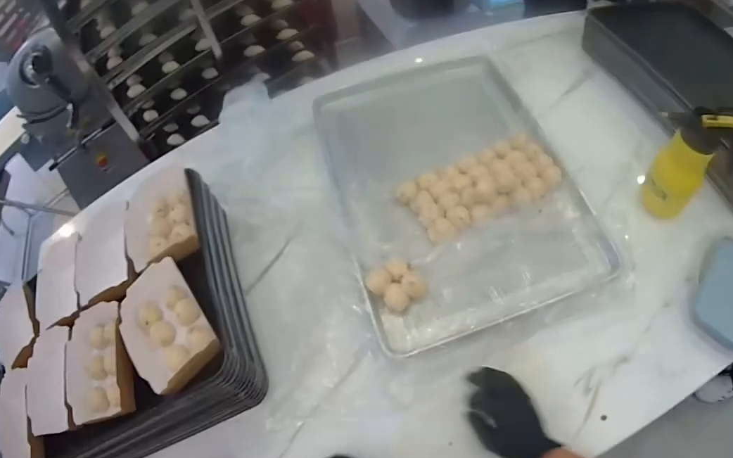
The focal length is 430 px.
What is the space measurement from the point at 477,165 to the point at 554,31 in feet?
1.718

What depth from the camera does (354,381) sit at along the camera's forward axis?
0.587 meters

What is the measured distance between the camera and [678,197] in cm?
58.3

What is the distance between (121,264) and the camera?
1.998 feet

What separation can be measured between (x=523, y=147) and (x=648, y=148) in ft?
0.989

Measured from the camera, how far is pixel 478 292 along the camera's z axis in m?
0.615

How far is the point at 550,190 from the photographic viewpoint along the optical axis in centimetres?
67.4

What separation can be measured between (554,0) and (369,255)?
1056 millimetres

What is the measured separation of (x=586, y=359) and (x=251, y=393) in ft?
1.611

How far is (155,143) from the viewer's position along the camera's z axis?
42.49 inches

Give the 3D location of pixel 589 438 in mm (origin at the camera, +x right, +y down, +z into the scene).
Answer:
(313, 298, 504)

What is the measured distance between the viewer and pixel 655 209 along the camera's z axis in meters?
0.616

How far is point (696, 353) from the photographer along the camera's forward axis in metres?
0.499

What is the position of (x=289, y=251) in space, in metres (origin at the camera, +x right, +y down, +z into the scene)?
(-0.131, 0.036, 0.729)

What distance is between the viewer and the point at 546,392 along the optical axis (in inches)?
21.27

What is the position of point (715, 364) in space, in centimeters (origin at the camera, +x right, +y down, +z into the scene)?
(53.6, 19.9, 48.3)

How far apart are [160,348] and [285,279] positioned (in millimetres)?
242

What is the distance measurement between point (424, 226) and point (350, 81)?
0.407 m
